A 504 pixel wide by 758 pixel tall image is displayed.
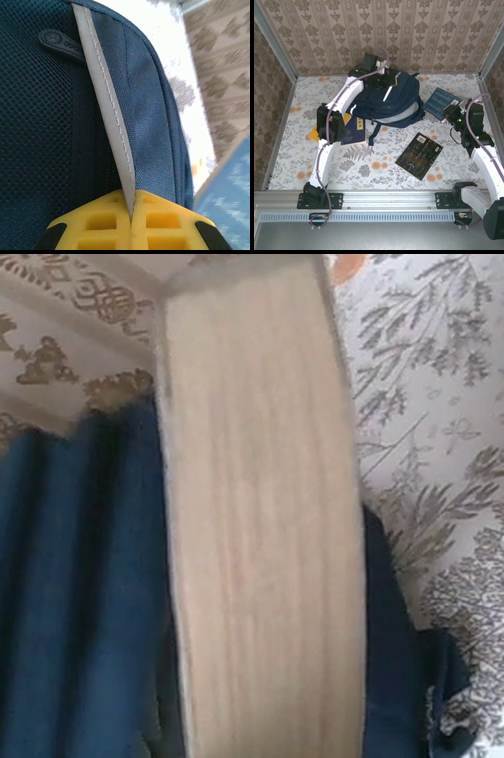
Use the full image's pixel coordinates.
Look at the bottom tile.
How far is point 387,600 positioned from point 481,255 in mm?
190

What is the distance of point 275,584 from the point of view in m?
0.045

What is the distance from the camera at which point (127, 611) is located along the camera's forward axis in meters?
0.290

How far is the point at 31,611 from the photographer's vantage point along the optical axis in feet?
0.982

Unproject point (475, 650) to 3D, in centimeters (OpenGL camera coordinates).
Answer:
(9.8, -6.3, -30.8)

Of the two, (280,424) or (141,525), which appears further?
(141,525)

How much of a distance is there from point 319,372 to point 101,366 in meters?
0.540

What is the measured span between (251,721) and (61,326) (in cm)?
52.5

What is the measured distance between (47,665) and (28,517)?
0.075 m

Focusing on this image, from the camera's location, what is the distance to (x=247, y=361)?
47mm

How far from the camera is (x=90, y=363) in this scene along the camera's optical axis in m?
0.559

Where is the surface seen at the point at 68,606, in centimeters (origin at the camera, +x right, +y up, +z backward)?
(-7.4, -4.1, -29.0)

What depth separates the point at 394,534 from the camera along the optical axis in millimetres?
364

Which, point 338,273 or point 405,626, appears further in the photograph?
point 338,273

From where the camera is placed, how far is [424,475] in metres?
0.361

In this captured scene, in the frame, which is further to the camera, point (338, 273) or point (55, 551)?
point (338, 273)

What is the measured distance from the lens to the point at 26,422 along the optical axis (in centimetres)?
58.2

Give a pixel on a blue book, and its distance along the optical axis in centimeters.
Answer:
(260, 536), 4.5 centimeters
